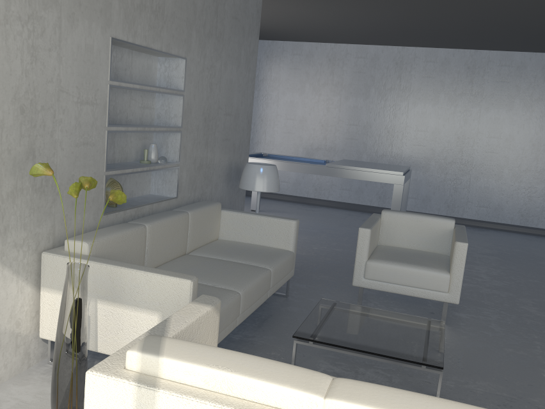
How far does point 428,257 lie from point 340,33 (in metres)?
4.30

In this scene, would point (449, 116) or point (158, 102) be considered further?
point (449, 116)

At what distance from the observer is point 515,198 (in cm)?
816

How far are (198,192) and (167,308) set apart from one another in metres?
2.01

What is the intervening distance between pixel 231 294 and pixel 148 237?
62 centimetres

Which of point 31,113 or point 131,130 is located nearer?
point 31,113

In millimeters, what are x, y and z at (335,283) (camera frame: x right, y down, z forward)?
(527, 661, 4774)

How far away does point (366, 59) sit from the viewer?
28.0 feet

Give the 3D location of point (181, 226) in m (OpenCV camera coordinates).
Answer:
(-0.59, 0.15, 3.66)

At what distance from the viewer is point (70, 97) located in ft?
9.17

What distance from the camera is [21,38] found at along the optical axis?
2.43 meters

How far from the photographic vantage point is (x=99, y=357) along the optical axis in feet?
9.68

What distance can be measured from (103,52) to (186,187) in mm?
1419

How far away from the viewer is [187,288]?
2.47 m

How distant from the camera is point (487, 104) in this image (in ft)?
26.7

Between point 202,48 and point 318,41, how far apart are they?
4.81 meters

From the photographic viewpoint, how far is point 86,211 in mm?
3041

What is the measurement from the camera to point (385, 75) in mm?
8487

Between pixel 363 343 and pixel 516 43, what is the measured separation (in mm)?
5665

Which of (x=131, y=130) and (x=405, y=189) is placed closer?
(x=131, y=130)

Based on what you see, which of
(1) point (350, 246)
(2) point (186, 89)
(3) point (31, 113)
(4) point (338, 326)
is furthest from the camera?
(1) point (350, 246)

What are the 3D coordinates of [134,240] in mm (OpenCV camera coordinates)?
(-761, 201, 3105)

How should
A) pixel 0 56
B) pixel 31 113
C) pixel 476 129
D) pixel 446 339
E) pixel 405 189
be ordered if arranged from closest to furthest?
pixel 0 56
pixel 31 113
pixel 446 339
pixel 405 189
pixel 476 129
